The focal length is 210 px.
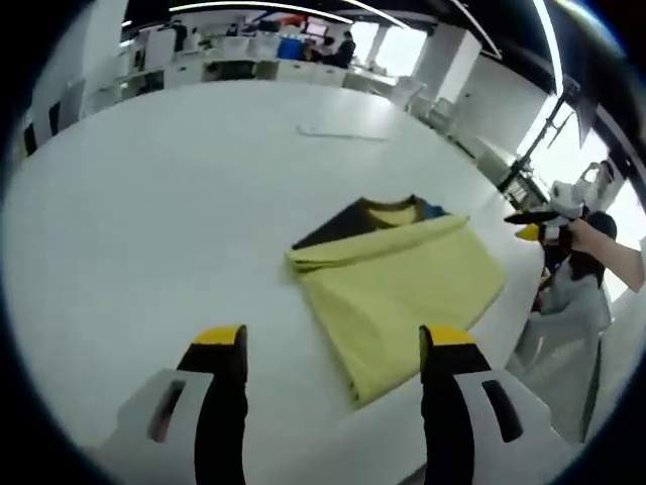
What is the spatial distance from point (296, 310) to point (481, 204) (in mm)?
572

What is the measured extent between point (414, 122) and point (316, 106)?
1.693 feet

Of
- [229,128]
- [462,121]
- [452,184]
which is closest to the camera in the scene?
[229,128]

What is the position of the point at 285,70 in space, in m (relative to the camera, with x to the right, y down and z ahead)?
(-0.479, -1.710, 1.668)

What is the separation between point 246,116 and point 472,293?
589mm

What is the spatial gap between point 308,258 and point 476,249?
12.32 inches

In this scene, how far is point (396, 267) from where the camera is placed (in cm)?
25.4

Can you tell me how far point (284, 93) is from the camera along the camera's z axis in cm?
63.4

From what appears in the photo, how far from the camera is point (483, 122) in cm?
333.8

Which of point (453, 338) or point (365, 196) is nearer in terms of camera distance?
point (453, 338)

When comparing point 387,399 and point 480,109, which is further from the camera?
point 480,109

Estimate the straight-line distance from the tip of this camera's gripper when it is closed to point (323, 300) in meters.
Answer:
0.08

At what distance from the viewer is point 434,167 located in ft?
1.76

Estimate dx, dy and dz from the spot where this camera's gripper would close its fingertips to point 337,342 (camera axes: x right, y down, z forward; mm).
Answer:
(8, 42, 50)

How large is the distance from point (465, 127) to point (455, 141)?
1.526 feet

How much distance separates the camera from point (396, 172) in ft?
1.42

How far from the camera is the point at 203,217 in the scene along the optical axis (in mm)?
229

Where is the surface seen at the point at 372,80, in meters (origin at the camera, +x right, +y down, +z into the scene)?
(0.545, -2.081, 2.253)

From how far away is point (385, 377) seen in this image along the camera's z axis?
0.15 meters

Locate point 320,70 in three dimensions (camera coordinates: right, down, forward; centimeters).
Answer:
(-12.4, -181.3, 181.0)

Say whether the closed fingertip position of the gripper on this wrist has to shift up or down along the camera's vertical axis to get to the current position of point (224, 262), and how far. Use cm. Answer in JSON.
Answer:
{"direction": "up", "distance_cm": 2.4}

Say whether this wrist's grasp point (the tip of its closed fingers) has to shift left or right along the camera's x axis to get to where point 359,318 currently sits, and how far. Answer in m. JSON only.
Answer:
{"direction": "right", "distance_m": 0.029}

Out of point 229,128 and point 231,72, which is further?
point 231,72

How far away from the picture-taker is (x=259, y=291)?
0.20 meters

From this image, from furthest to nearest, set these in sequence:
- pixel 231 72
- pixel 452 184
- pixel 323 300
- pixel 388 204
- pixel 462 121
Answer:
pixel 462 121, pixel 231 72, pixel 452 184, pixel 388 204, pixel 323 300

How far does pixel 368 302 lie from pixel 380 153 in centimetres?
38.3

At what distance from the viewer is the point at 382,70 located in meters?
3.51
